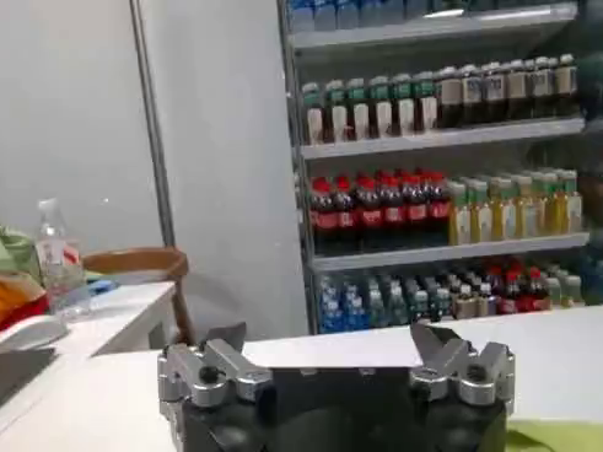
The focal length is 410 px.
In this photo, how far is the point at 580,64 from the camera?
4.097ft

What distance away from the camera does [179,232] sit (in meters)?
1.90

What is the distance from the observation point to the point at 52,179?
1.88m

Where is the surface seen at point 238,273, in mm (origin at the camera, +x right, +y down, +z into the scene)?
(-294, 223, 1913)

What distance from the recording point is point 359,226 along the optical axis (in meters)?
1.31

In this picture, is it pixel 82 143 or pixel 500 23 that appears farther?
pixel 82 143

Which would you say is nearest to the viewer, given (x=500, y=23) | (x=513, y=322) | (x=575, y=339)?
(x=575, y=339)

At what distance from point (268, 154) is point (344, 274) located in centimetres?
65.5

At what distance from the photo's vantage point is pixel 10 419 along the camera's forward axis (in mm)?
446

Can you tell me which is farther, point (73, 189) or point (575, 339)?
point (73, 189)

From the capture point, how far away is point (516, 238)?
1.30m

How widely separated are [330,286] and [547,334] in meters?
1.01

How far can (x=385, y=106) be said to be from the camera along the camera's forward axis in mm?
1264

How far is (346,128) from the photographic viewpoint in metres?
1.29

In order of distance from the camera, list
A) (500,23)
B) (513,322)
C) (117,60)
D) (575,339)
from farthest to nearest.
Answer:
(117,60) > (500,23) > (513,322) > (575,339)

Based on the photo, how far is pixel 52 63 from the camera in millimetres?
1796

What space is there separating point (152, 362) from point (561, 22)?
4.920 feet

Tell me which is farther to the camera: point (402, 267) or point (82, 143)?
point (82, 143)

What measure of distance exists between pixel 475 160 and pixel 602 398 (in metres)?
1.38

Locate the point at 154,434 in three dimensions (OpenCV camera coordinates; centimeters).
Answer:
(-14.5, 20.5, 39.5)

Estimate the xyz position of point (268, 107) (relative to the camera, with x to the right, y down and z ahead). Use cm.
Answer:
(-14.5, -52.0, 178.9)

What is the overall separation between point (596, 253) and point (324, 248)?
87.3 centimetres

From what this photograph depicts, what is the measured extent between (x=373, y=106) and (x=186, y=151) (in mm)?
938
